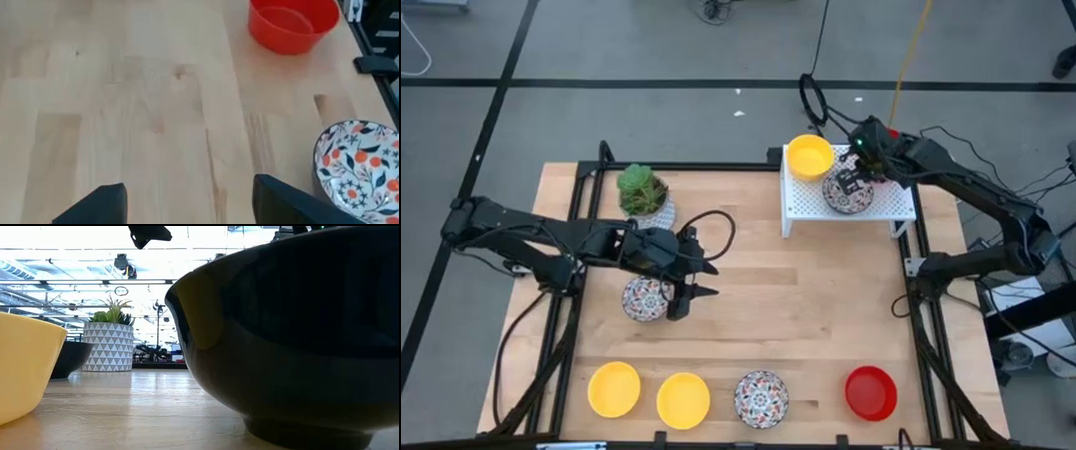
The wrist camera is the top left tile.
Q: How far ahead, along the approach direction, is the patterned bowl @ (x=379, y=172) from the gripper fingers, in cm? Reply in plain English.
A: Measured along the approach axis, the fingertips are short of the patterned bowl @ (x=379, y=172) by 23.4 centimetres.
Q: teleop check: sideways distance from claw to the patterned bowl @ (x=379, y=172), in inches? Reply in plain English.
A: The left/right gap between the gripper fingers and the patterned bowl @ (x=379, y=172) measures 8.7 inches right.
